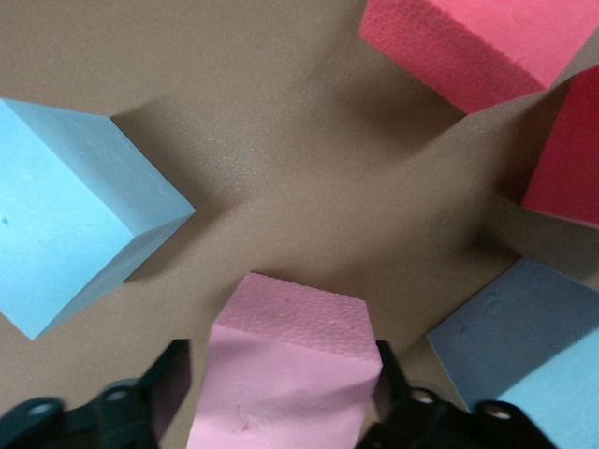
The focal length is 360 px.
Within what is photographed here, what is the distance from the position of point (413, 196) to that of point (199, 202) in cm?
10.2

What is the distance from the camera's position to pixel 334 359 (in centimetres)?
12.2

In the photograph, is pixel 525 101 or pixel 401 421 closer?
pixel 401 421

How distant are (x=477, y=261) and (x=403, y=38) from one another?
10.6 centimetres

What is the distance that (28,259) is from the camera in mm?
124

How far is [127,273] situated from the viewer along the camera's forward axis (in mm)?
173

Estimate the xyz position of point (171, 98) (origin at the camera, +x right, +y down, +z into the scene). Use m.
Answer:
(-0.061, -0.060, 0.167)

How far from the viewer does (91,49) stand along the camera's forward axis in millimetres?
165

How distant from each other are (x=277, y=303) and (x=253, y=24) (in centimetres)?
12.2

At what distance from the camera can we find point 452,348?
159mm

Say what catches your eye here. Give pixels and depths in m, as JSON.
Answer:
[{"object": "pink block", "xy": [289, 375], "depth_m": 0.124}]

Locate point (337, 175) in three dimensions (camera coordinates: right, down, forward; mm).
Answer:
(16, -25, 169)

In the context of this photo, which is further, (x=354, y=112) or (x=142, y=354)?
(x=142, y=354)

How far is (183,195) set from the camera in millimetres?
176

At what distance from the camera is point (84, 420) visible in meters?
0.10

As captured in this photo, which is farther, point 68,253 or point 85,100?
point 85,100

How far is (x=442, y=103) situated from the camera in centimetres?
16.0

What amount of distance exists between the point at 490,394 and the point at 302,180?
0.371 feet
